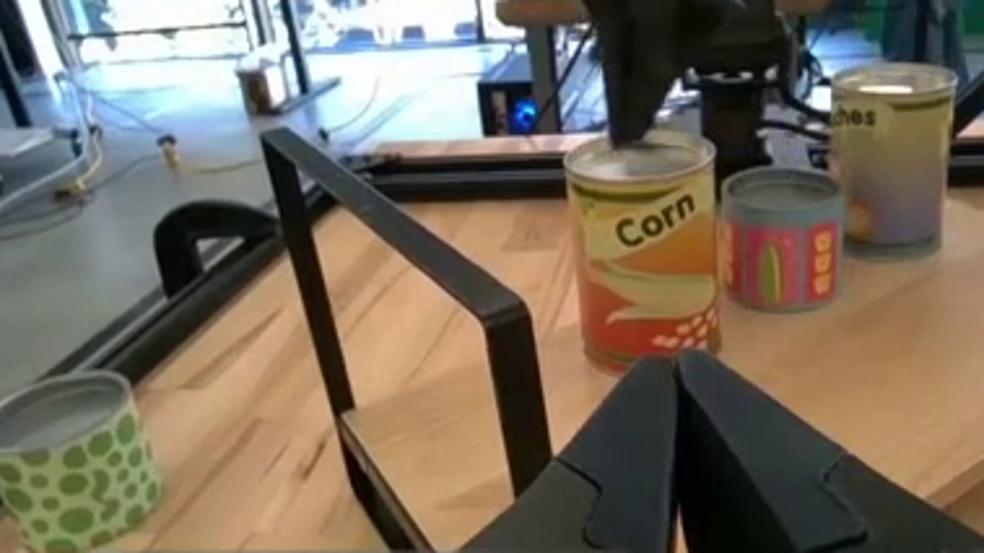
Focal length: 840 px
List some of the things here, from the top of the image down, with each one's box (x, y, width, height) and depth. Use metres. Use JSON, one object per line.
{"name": "corn can", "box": [831, 62, 124, 192], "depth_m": 0.442}
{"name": "black computer tower", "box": [478, 65, 62, 73], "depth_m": 2.591}
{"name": "corn can", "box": [566, 130, 153, 244], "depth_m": 0.362}
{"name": "pink patterned can", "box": [719, 166, 125, 146], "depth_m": 0.415}

